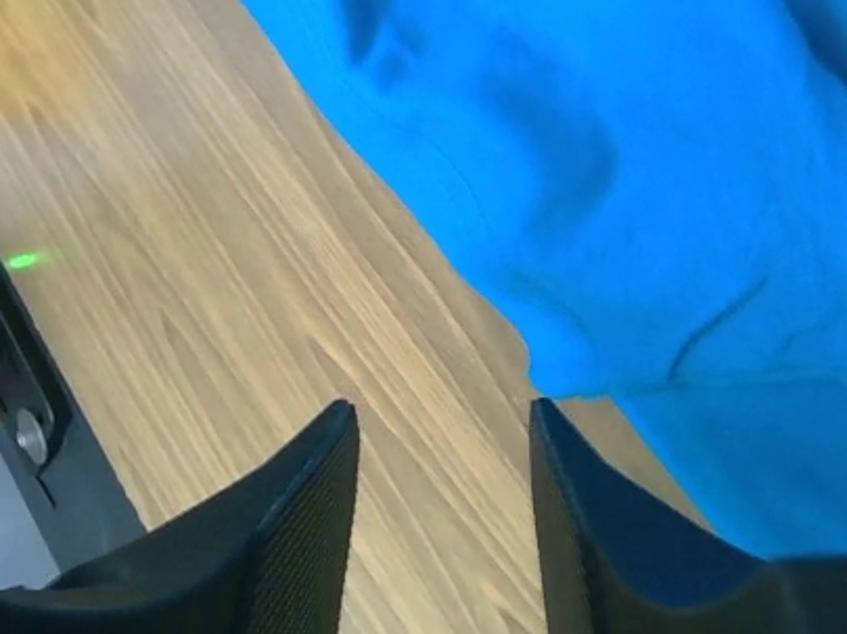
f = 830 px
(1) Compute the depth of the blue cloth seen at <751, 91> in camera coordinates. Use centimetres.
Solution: 12.5 cm
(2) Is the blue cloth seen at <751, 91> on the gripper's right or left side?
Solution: right
